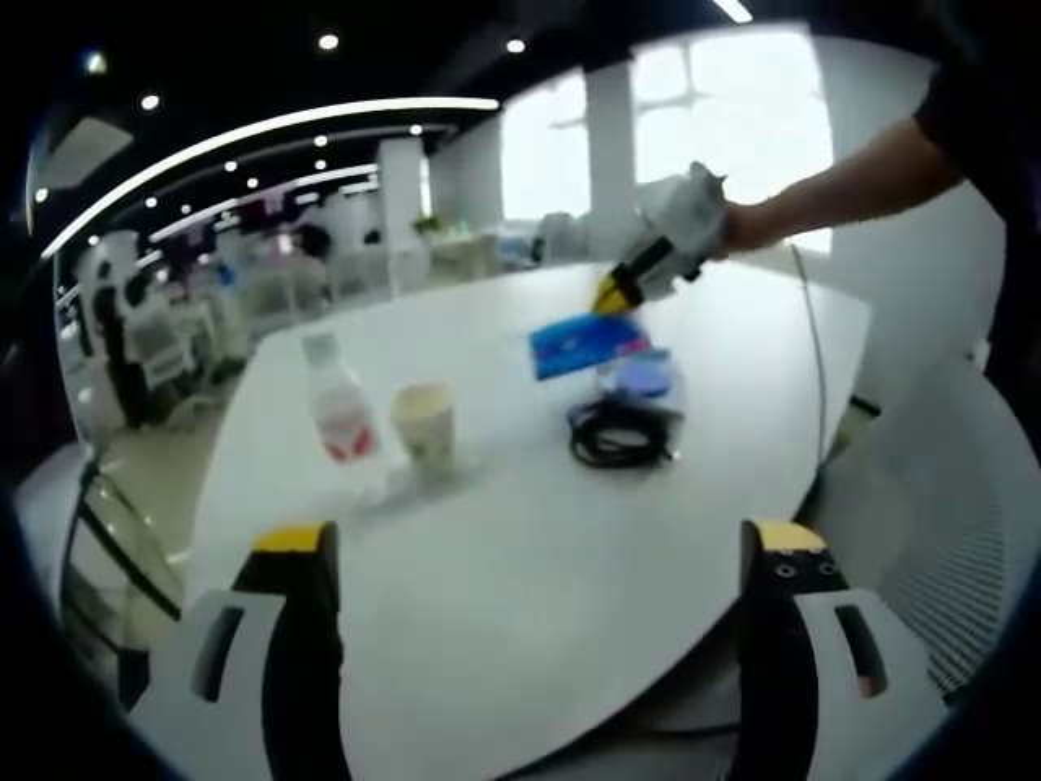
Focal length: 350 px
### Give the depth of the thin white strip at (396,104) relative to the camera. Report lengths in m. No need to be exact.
2.90 m from the camera.

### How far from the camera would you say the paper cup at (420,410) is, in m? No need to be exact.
The camera is 0.32 m from the paper cup at (420,410).

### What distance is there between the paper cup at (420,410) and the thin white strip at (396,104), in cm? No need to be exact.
About 450 cm apart.

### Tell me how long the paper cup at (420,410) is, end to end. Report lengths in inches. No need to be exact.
Around 4 in, longest side.

